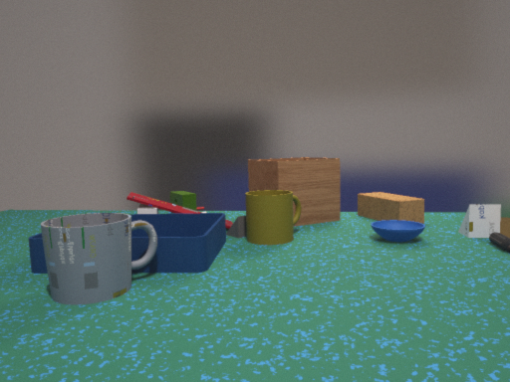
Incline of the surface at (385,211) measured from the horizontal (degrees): 90
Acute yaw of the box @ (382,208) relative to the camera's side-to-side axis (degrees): 70
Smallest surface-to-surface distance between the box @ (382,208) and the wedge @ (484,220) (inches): 3.4
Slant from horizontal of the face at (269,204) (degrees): 90
